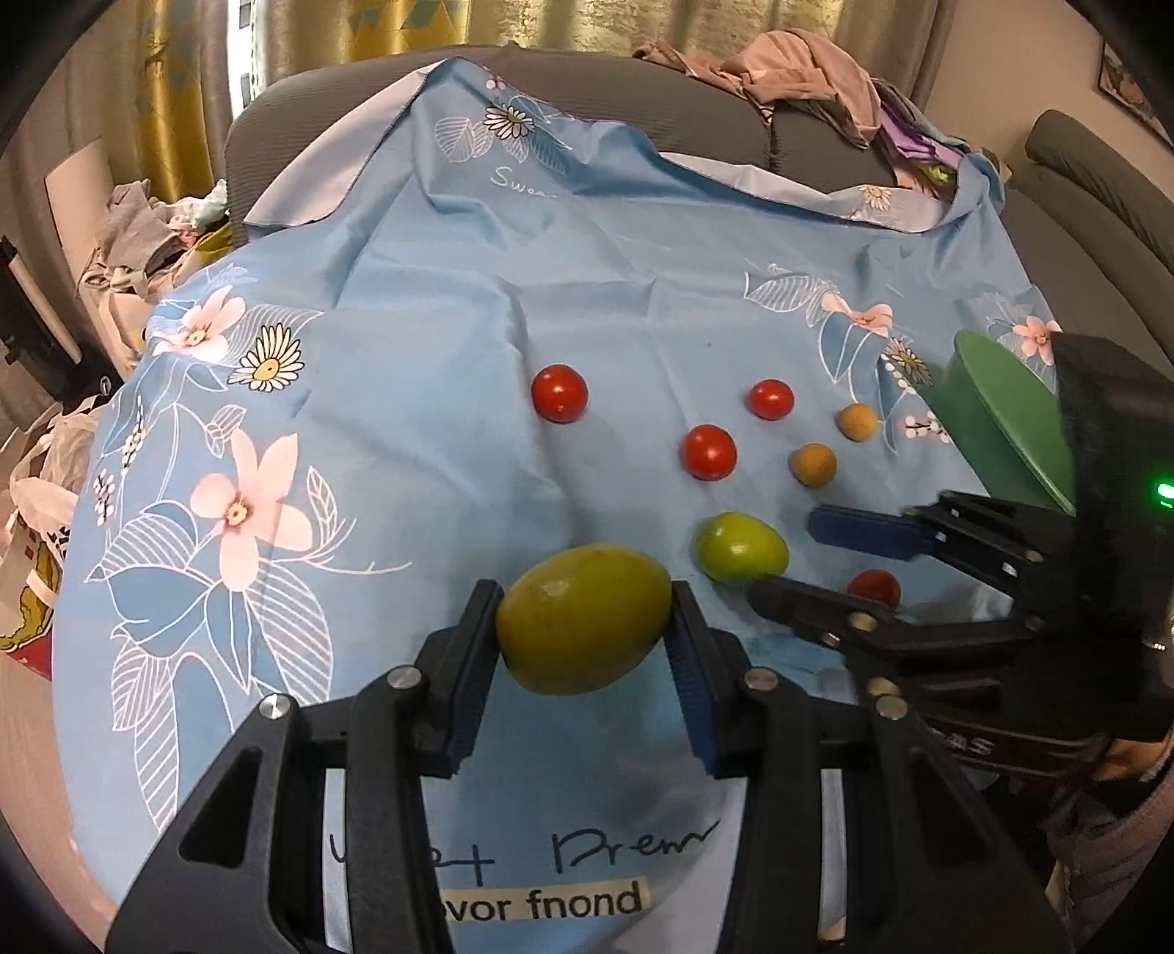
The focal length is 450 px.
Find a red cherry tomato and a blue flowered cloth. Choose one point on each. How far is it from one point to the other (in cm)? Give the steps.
Red cherry tomato: pixel (556, 389), depth ≈ 22.9 cm
Blue flowered cloth: pixel (323, 445), depth ≈ 20.3 cm
Gap across the image ≈ 12.3 cm
Depth gap = 22.9 - 20.3 = 2.6 cm
Distance = sqrt(gap across the image^2 + depth gap^2) = sqrt(12.3^2 + 2.6^2) = 12.6 cm
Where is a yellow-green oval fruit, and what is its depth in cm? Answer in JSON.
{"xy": [585, 614], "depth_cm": 9.5}
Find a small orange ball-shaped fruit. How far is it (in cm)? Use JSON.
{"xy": [813, 465], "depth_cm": 22.9}
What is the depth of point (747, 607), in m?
0.19
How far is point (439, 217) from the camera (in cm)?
37.3
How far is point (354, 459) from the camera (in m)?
0.20
